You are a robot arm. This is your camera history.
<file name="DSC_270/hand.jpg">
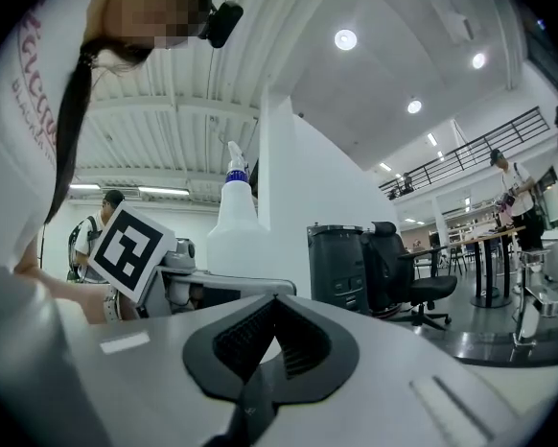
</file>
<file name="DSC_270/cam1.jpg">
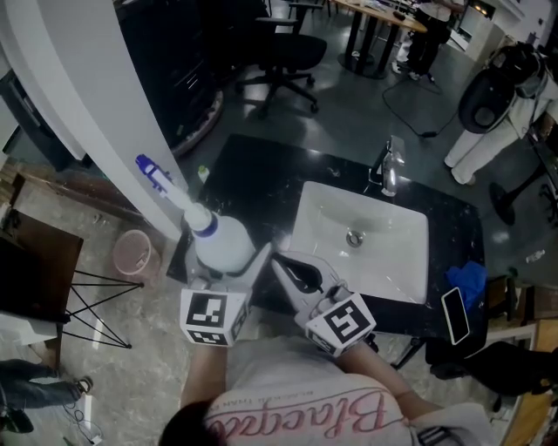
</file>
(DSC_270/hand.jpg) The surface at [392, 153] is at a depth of 5.1 m.
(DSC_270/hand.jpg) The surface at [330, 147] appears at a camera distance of 2.6 m.
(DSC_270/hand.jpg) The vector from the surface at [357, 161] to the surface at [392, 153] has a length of 1.7 m.
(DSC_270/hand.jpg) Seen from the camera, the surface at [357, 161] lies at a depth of 6.3 m.
